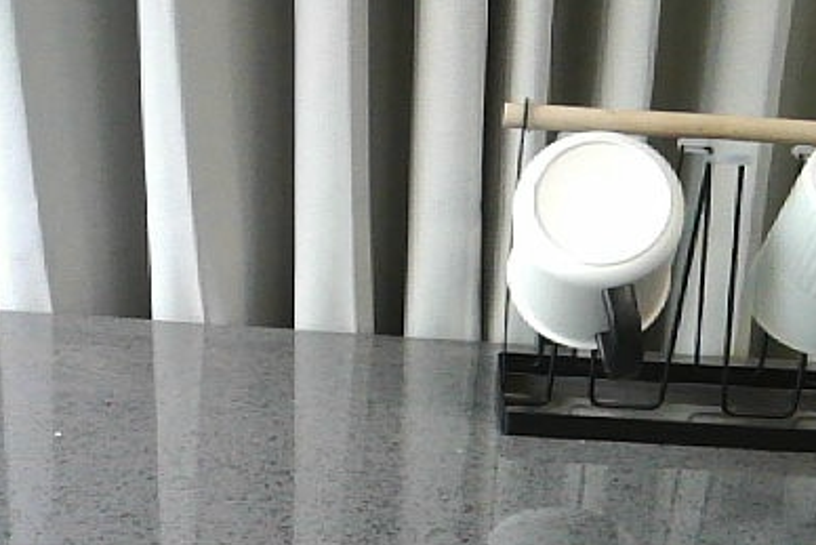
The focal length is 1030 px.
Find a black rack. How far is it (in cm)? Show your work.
Location: (554, 392)
Endpoints: (695, 446), (712, 154)
Apparent span = sqrt((712 - 695)^2 + (446 - 154)^2) = 292 px
Actual span ≈ 17.0 cm
Depth = focal length * actual span / apparent span = 1030 * 17.0 / 292 = 60.0 cm
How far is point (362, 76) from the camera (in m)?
0.714
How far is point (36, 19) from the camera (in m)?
0.712
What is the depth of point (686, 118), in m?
0.583
